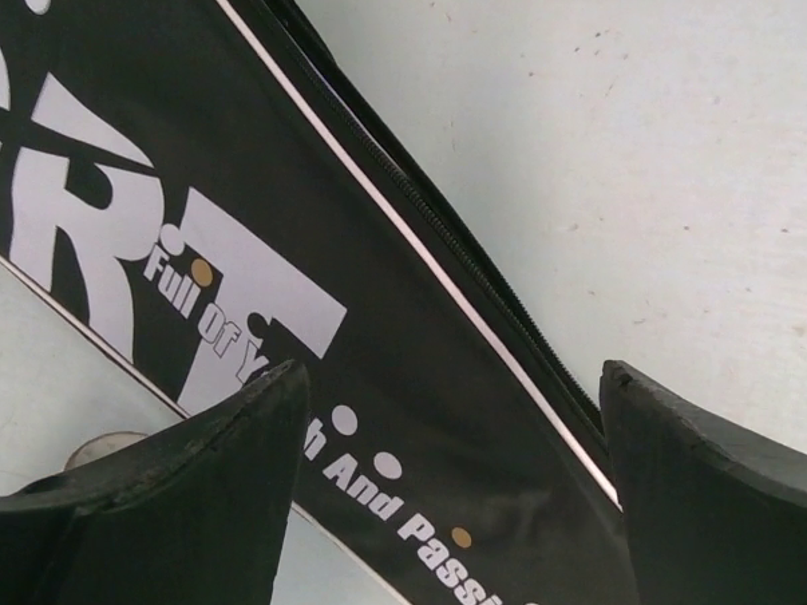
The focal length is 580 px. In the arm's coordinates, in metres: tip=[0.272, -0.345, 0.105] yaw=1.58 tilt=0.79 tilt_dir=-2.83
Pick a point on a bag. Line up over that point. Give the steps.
Bag: at (139, 134)
Spot straight below the gripper: (492, 342)
Error right in the image ~ -0.148 m
Error up in the image ~ 0.075 m
Image right, in the arm's axes = (cos(yaw), sin(yaw)) = (cos(1.58), sin(1.58)) = (-0.009, 1.000)
Image up, in the arm's axes = (-sin(yaw), cos(yaw)) = (-1.000, -0.009)
Move = error right * image right + error up * image up = -0.148 * (-0.009, 1.000) + 0.075 * (-1.000, -0.009) = (-0.074, -0.149) m
New position = tip + move = (0.272, -0.345) + (-0.074, -0.149) = (0.198, -0.494) m
Length of the move = sqrt((-0.074)**2 + (-0.149)**2) = 0.166 m
Lined up before moving (within 0.02 m)? 0.166 >= 0.02, so no
